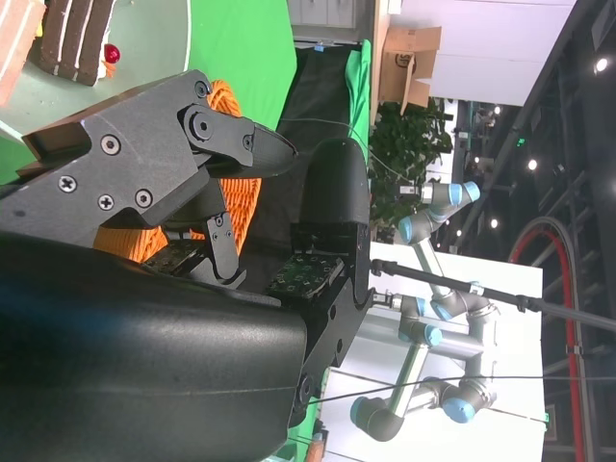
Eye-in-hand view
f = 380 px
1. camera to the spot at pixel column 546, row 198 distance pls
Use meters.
4.96
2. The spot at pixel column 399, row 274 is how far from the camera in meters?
0.91
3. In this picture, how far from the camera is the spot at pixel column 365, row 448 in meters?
1.82
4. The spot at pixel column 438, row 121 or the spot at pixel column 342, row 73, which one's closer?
spot at pixel column 342, row 73
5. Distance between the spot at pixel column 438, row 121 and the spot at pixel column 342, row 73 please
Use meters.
3.70
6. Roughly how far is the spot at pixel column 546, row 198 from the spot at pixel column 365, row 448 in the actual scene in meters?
4.50
